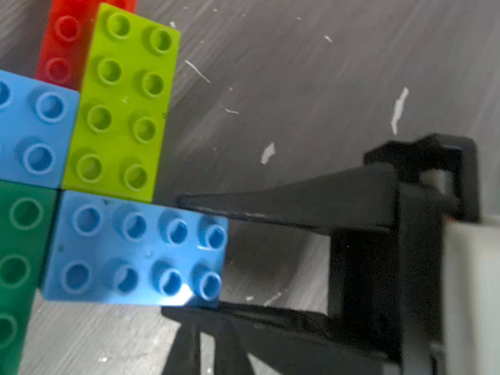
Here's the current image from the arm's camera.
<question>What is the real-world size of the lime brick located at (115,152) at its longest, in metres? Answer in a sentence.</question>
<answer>Based on the photo, the length of the lime brick located at (115,152) is estimated at 0.062m.</answer>
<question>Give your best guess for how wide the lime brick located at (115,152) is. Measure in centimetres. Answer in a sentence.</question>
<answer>In reality, the lime brick located at (115,152) is 3.1cm wide.</answer>
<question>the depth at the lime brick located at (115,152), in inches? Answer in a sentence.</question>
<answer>The distance between the lens and the lime brick located at (115,152) is 5.1in.</answer>
